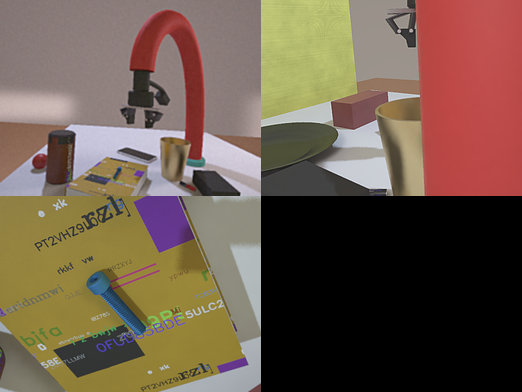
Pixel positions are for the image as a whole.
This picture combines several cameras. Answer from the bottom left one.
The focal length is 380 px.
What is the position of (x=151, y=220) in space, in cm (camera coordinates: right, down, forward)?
(1.1, -3.8, 20.0)

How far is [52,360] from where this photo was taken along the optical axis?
0.871ft

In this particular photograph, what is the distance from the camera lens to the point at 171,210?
0.196m

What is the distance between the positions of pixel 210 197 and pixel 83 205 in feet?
0.266

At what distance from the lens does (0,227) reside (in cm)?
20.1

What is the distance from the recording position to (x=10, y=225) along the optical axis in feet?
0.656

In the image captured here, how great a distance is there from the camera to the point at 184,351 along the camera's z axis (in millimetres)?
262

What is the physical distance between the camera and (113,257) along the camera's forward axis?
0.701 feet

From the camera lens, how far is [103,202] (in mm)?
193

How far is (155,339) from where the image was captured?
255 millimetres

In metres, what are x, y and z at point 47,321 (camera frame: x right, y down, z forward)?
(-0.053, 0.018, 0.243)

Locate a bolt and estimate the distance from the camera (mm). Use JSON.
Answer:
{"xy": [107, 293], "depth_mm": 217}

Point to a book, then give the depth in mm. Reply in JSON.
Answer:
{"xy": [51, 259], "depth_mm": 213}
